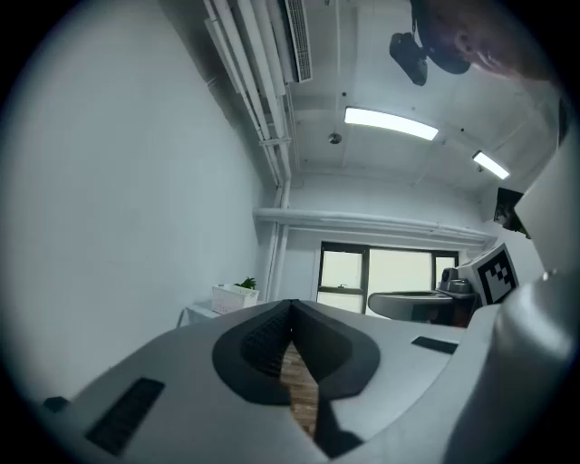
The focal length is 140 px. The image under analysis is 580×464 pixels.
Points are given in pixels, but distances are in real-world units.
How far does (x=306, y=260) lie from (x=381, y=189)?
6.862ft

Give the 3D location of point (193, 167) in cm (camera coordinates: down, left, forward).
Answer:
(-55.2, 81.8, 96.9)

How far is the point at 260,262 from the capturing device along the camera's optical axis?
2.458 meters

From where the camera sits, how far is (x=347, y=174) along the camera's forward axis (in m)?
2.623

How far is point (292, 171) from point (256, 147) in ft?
3.164

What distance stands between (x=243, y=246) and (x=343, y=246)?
6.036 feet

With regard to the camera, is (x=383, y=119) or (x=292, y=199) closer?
(x=383, y=119)

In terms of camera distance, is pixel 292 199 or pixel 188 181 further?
pixel 292 199

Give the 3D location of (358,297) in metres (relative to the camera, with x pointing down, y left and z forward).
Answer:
(1.255, -1.310, 2.299)

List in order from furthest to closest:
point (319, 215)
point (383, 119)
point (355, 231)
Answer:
point (355, 231)
point (319, 215)
point (383, 119)

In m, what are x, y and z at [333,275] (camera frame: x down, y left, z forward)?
(0.852, -0.856, 2.499)

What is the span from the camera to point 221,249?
1.479 meters

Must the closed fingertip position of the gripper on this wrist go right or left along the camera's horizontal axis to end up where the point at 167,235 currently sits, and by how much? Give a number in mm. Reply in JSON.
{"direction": "left", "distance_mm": 900}

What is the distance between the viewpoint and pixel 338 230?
241.2 cm

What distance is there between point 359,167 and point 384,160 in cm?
55.3

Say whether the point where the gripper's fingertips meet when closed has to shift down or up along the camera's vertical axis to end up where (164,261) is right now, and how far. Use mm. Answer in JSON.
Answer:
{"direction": "down", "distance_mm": 164}

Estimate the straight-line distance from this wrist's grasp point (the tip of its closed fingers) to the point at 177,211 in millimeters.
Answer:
1184

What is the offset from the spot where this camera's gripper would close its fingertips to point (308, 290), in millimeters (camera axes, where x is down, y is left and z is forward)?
(948, -319, 2105)

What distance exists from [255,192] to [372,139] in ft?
7.532

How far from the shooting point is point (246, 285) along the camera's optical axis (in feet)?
4.994

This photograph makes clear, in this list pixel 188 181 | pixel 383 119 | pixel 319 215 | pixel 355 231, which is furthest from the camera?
pixel 355 231

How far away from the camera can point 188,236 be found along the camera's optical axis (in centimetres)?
100.9

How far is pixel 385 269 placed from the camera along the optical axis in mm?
2354

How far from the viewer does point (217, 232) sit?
1.402 metres

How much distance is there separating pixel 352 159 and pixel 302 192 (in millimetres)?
1276

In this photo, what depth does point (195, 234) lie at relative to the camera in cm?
108.7
